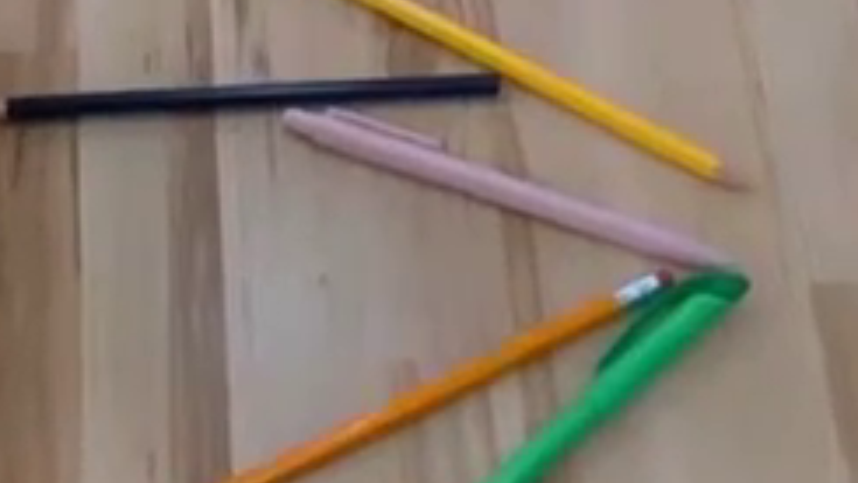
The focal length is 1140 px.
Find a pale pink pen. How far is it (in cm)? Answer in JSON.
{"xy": [506, 187], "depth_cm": 36.1}
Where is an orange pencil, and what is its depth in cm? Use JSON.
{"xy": [383, 418], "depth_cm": 34.0}
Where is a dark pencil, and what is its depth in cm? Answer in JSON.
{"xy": [246, 92], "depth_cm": 37.2}
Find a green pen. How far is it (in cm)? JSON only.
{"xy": [576, 418], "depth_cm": 33.8}
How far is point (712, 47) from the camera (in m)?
0.383
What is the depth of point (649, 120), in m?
0.375
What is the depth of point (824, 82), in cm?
37.9
